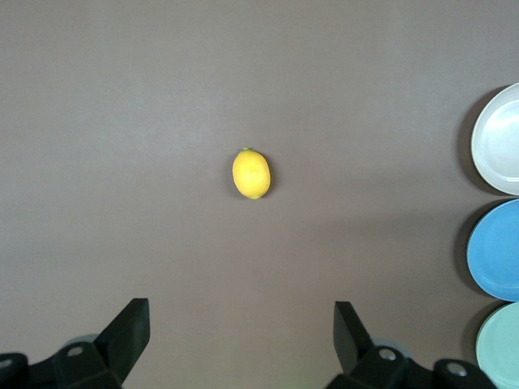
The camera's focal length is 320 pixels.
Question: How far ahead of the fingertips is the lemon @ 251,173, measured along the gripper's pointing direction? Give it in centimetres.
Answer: 38.2

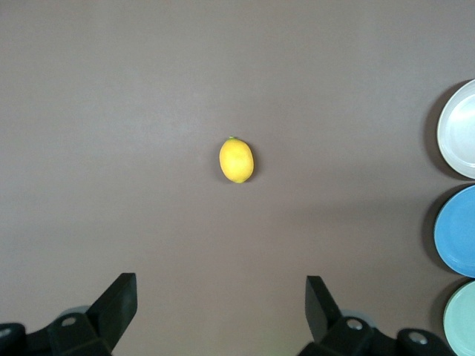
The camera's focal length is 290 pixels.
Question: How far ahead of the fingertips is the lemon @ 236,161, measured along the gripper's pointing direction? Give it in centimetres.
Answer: 38.9

